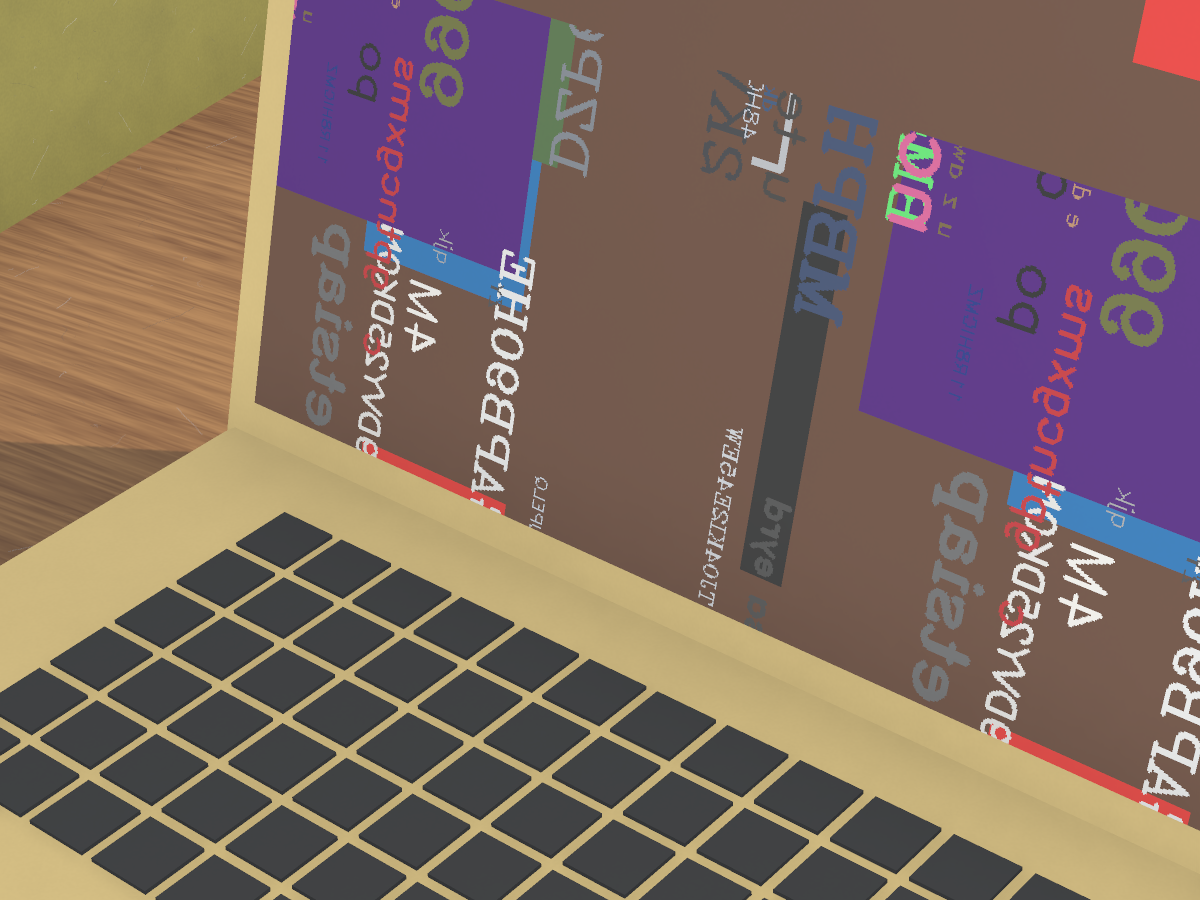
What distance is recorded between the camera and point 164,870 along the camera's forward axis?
0.533 meters

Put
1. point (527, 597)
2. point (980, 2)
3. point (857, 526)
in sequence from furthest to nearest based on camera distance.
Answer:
point (527, 597) > point (857, 526) > point (980, 2)

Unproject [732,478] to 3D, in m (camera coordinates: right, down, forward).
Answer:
(0.029, 0.006, 0.576)

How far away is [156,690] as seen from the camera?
1.910ft

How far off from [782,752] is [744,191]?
11.7 centimetres

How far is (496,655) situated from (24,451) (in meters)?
0.167

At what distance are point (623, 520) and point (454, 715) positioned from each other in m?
0.061

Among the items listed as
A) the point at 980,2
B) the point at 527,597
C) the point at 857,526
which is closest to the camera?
the point at 980,2

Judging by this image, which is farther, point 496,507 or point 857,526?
point 496,507

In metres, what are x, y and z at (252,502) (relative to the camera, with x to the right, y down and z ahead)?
(-0.084, 0.013, 0.644)

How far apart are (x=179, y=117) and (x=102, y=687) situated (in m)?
0.306

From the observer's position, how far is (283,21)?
634mm

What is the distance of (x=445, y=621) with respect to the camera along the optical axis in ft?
1.968

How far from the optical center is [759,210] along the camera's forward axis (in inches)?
21.96

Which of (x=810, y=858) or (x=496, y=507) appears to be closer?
(x=810, y=858)

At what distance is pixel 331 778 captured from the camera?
1.822 feet

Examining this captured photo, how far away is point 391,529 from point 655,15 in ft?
0.471

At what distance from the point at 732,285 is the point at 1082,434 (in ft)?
0.283

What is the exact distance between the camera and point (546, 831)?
53.9cm

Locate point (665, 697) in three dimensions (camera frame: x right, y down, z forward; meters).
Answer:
(0.014, 0.053, 0.574)

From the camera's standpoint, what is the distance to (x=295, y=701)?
577mm

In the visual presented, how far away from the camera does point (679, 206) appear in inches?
22.47

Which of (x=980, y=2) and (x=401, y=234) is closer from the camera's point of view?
(x=980, y=2)
